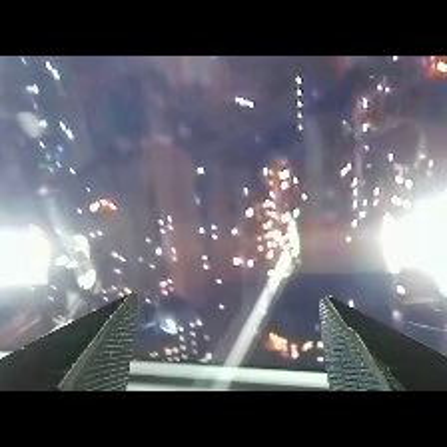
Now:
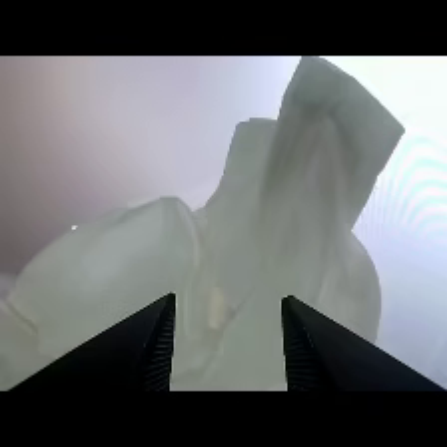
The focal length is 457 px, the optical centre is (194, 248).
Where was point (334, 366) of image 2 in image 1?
on the gripper
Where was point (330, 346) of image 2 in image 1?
on the gripper
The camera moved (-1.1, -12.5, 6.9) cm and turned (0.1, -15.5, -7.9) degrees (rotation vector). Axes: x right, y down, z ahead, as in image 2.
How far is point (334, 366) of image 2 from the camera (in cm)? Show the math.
Match in image 1: it moves with the camera, so can't triangulate
Depth ~ 12.0 cm
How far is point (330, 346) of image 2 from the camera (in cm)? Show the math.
Match in image 1: it moves with the camera, so can't triangulate
Depth ~ 12.7 cm
